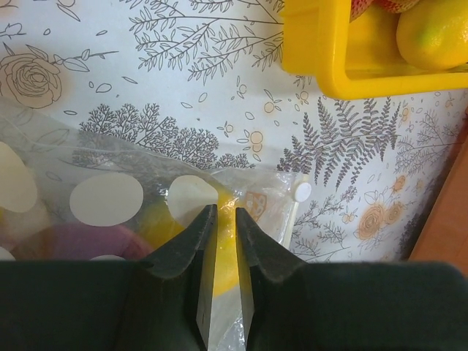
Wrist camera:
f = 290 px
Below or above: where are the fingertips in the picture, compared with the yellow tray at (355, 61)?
below
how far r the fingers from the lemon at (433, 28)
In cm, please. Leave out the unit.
19.8
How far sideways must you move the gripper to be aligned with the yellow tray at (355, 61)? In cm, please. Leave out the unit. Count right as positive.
+10.4
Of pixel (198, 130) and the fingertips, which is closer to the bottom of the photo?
the fingertips
